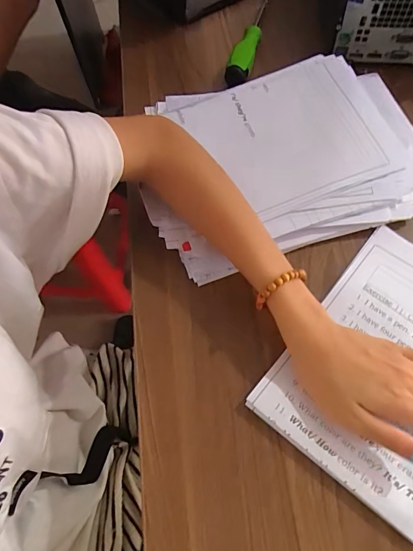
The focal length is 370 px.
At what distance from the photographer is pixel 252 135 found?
0.385 meters

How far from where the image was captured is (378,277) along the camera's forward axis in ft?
1.063

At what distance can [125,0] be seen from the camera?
528 millimetres

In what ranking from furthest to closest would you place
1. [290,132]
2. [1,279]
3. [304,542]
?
1. [290,132]
2. [1,279]
3. [304,542]

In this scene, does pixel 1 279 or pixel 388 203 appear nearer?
pixel 1 279

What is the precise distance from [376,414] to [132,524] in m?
0.335

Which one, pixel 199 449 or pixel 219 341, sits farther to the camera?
pixel 219 341

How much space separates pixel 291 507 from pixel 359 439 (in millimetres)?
67

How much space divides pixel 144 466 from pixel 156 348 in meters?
0.090

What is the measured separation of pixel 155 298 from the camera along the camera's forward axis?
1.099ft

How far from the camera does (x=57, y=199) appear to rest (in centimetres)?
27.9

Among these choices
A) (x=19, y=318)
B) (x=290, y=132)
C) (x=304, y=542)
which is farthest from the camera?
(x=290, y=132)

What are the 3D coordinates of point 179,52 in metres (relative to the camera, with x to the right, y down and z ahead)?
(-0.034, -0.291, 0.500)

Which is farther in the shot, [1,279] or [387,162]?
[387,162]

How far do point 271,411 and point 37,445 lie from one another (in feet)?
0.576

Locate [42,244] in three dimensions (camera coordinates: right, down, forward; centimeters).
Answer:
(-13.5, -2.5, 31.6)

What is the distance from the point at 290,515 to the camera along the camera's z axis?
0.248m

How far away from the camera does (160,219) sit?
0.344 m

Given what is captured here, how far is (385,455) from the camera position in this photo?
10.08 inches

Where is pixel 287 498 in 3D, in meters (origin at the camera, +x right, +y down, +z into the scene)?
(0.056, 0.154, 0.252)

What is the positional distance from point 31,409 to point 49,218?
142mm

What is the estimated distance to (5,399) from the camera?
24.3 centimetres

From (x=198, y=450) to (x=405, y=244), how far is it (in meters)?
0.256
